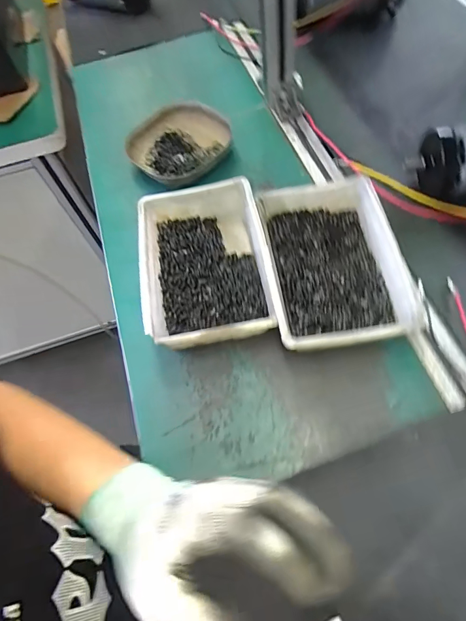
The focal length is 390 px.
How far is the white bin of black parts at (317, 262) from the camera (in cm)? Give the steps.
Endpoints: (326, 183), (354, 344)
Physical span ≈ 18.5 cm
Span in pixels = √((354 - 326)² + (344 - 183)²) = 163 px
Depth = focal length · physical span / span in pixels = 390 · 18.5 / 163 = 44.3 cm
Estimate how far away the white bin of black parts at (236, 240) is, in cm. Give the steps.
Endpoints: (187, 189), (214, 343)
Physical span ≈ 18.4 cm
Span in pixels = √((214 - 187)² + (343 - 189)²) = 156 px
Depth = focal length · physical span / span in pixels = 390 · 18.4 / 156 = 46.0 cm
